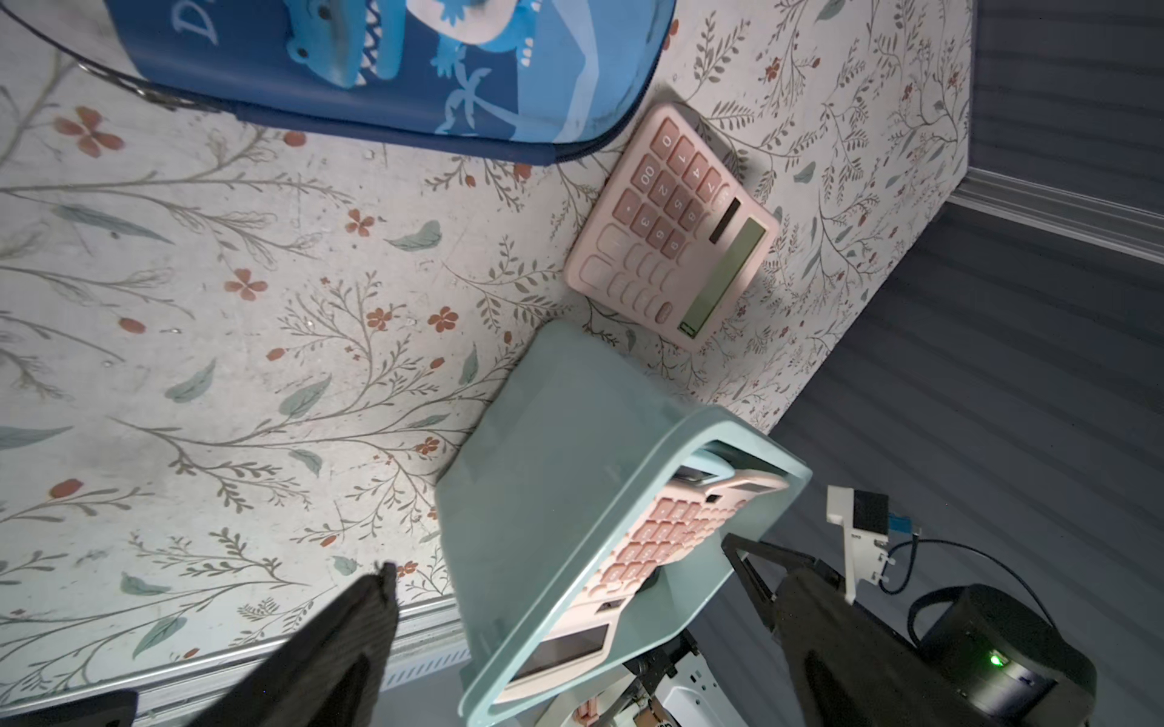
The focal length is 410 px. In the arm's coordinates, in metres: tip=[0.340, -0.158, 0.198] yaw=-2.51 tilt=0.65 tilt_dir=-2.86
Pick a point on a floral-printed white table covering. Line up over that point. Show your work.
Floral-printed white table covering: at (276, 304)
Where the gripper would land: (374, 275)
Gap right in the image ~ -0.044 m
Gap up in the image ~ -0.001 m
Image right, in the arm's axes = (cos(yaw), sin(yaw)) = (cos(-2.51), sin(-2.51)) = (-0.807, -0.590)
Image up, in the arm's axes = (-sin(yaw), cos(yaw)) = (0.590, -0.807)
Move = gap right * image right + gap up * image up = -0.044 * (-0.807, -0.590) + (-0.001) * (0.590, -0.807) = (0.035, 0.027) m
New position = tip + move = (0.340, -0.158) + (0.035, 0.027) = (0.375, -0.131) m
Distance to move = sqrt(0.035**2 + 0.027**2) = 0.044 m
Lined up before the move (within 0.02 m)? 0.044 >= 0.02, so no
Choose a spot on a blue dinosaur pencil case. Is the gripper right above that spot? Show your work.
Blue dinosaur pencil case: at (503, 79)
Where the gripper would land: (374, 275)
Gap right in the image ~ 0.064 m
Gap up in the image ~ 0.079 m
Image right, in the arm's axes = (cos(yaw), sin(yaw)) = (cos(-2.51), sin(-2.51)) = (-0.807, -0.590)
Image up, in the arm's axes = (-sin(yaw), cos(yaw)) = (0.590, -0.807)
Move = gap right * image right + gap up * image up = 0.064 * (-0.807, -0.590) + 0.079 * (0.590, -0.807) = (-0.005, -0.102) m
New position = tip + move = (0.340, -0.158) + (-0.005, -0.102) = (0.335, -0.260) m
Distance to move = sqrt((-0.005)**2 + (-0.102)**2) = 0.102 m
Lined up (within 0.02 m)? 0.102 >= 0.02, so no
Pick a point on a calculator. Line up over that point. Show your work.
Calculator: at (676, 238)
Where the gripper would land: (374, 275)
Gap right in the image ~ 0.193 m
Gap up in the image ~ -0.020 m (measured in the arm's xy plane; from this camera angle, the point appears above the landing spot)
Image right, in the arm's axes = (cos(yaw), sin(yaw)) = (cos(-2.51), sin(-2.51)) = (-0.807, -0.590)
Image up, in the arm's axes = (-sin(yaw), cos(yaw)) = (0.590, -0.807)
Move = gap right * image right + gap up * image up = 0.193 * (-0.807, -0.590) + (-0.020) * (0.590, -0.807) = (-0.168, -0.098) m
New position = tip + move = (0.340, -0.158) + (-0.168, -0.098) = (0.172, -0.256) m
Distance to move = sqrt((-0.168)**2 + (-0.098)**2) = 0.194 m
Lined up before the move (within 0.02 m)? 0.194 >= 0.02, so no
